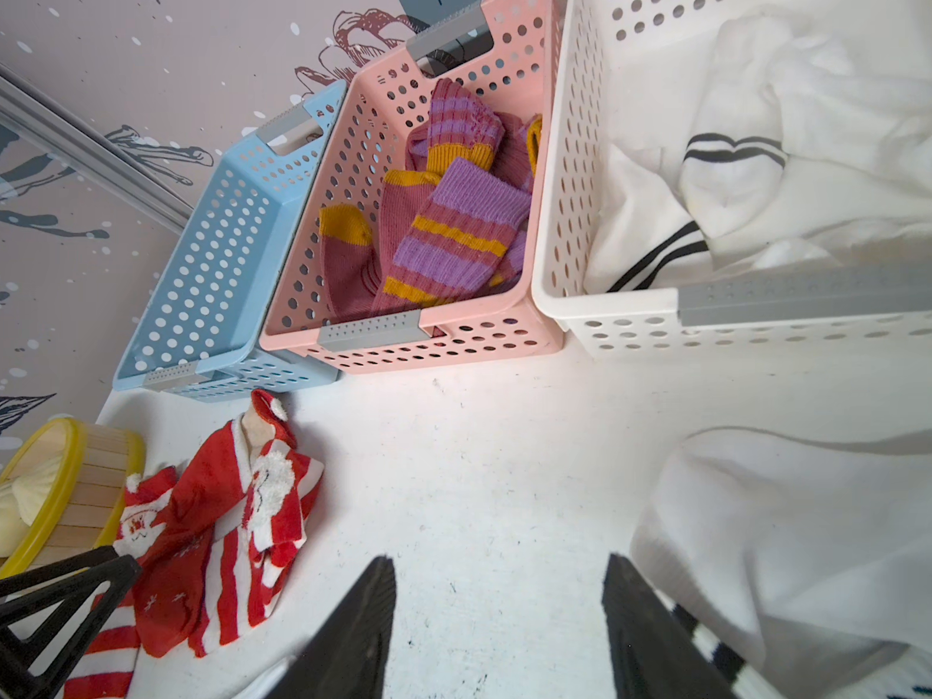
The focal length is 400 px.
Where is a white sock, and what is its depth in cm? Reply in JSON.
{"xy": [648, 246], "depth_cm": 24.7}
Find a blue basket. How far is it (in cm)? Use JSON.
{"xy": [200, 290], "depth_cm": 44.0}
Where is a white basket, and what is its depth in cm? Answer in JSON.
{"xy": [652, 55], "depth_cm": 33.2}
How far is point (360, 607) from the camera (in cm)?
7.9
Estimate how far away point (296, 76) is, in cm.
49.0
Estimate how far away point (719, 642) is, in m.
0.154
